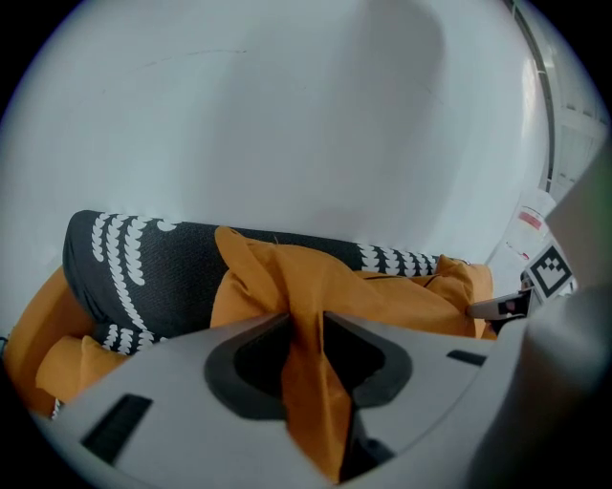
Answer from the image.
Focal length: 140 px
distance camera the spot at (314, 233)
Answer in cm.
22.9 cm
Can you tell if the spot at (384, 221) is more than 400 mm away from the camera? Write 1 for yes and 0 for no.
0
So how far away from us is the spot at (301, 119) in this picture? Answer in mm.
145 mm
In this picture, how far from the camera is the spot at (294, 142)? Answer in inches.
6.2 in
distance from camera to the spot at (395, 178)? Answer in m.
0.203 m
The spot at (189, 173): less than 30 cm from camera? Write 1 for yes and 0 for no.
1
